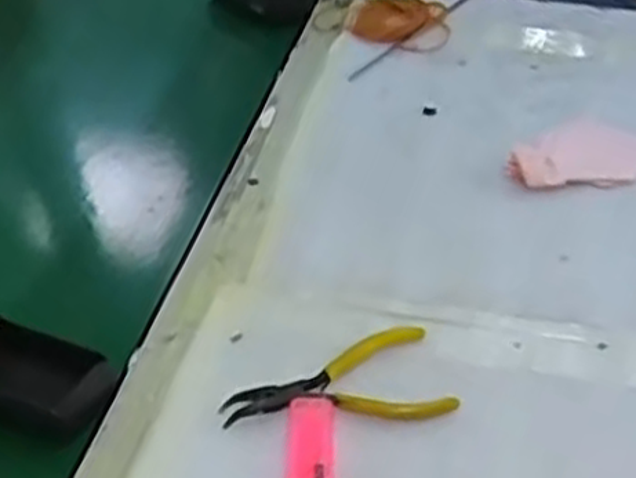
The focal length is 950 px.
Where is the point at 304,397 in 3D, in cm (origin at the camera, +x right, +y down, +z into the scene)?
(-0.6, 8.0, 47.7)

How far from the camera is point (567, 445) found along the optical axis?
45.9cm

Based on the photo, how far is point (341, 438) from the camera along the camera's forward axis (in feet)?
1.515

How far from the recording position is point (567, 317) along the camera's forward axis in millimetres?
529

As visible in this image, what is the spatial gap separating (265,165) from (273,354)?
182 millimetres

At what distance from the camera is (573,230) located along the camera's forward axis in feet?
1.948

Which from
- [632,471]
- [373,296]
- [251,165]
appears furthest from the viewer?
[251,165]

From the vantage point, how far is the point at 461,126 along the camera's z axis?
687mm

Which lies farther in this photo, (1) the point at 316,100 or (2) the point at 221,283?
(1) the point at 316,100

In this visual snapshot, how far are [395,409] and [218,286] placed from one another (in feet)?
0.455

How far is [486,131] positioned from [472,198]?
7.8 cm

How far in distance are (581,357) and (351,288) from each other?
0.137 m

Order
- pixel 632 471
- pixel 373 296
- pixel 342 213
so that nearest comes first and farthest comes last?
pixel 632 471 → pixel 373 296 → pixel 342 213

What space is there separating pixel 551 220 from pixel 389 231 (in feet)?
0.359

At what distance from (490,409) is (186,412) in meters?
0.154

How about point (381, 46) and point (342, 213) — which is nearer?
point (342, 213)

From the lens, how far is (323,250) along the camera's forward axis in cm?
57.3

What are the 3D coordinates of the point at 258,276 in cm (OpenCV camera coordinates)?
(-3.4, 2.3, 56.0)

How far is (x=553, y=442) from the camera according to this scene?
0.460 metres

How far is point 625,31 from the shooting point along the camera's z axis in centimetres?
81.4

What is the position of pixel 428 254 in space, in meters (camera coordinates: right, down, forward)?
(0.067, 0.010, 0.570)

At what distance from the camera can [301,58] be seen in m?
0.770
